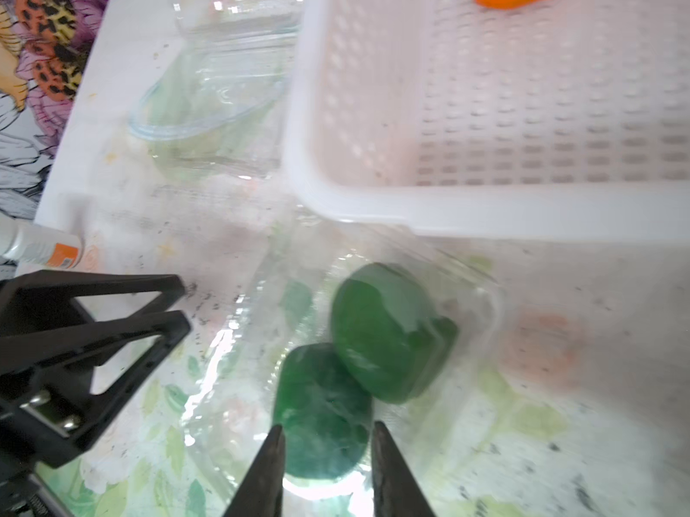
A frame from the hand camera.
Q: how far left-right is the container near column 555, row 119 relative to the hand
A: 14.4 centimetres right
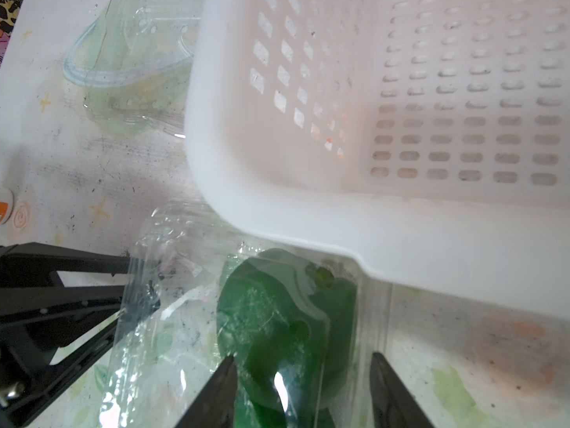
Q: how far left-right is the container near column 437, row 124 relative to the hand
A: 7.8 centimetres right
